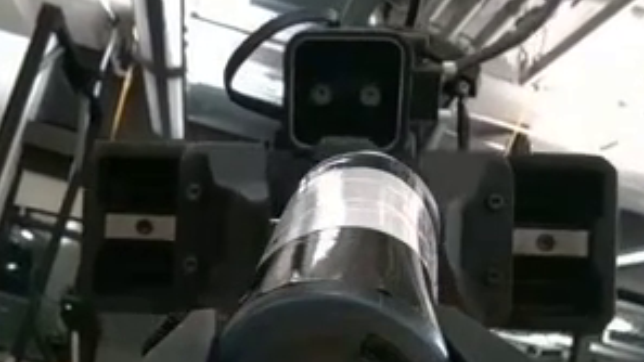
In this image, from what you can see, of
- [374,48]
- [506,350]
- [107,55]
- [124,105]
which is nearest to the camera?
[506,350]

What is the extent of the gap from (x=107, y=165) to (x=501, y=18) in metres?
3.422

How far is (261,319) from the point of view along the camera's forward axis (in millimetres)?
84

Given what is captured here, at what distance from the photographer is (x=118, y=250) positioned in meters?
0.243

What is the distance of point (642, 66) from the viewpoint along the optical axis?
11.766ft

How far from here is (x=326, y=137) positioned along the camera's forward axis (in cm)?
26.9

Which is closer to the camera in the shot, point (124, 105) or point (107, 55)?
point (107, 55)

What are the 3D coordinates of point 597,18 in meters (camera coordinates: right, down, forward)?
(1.226, -0.722, 3.294)

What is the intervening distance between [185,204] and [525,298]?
12.0 centimetres

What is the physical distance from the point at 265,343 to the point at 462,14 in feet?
11.709

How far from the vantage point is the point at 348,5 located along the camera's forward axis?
3.170 m

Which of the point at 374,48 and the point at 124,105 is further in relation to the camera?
the point at 124,105

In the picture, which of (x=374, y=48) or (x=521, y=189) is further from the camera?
(x=374, y=48)

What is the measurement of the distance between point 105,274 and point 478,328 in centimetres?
17.6

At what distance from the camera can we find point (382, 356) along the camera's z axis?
83 mm

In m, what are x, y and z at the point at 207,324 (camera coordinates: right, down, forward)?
(-0.016, 0.020, 0.096)

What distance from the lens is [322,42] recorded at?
26.8 centimetres

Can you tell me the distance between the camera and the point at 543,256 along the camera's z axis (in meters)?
0.245

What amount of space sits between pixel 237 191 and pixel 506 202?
3.39 inches

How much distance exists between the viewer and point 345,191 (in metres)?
0.121

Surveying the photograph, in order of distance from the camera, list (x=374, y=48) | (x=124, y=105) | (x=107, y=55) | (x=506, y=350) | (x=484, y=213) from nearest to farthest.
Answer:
(x=506, y=350), (x=484, y=213), (x=374, y=48), (x=107, y=55), (x=124, y=105)

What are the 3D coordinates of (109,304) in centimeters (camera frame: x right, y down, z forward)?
(-7.5, 4.4, 24.2)

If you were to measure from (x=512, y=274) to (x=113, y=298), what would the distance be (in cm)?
13.9
